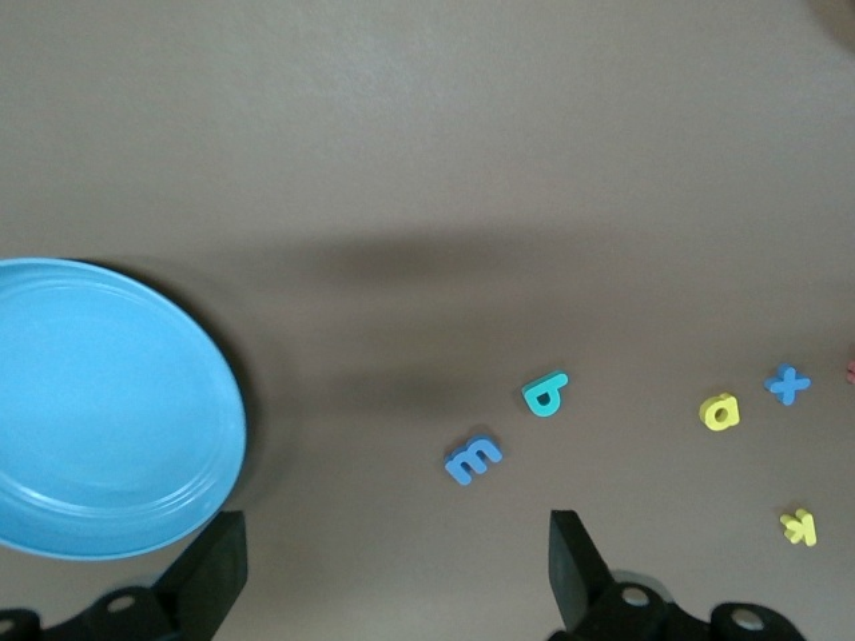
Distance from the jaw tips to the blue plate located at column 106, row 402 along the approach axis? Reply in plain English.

The approach-axis offset between the TCP and the blue plate located at column 106, row 402 is 158mm.

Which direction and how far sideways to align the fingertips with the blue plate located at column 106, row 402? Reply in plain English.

The side-to-side move that centers the gripper on the blue plate located at column 106, row 402 is 194mm left.

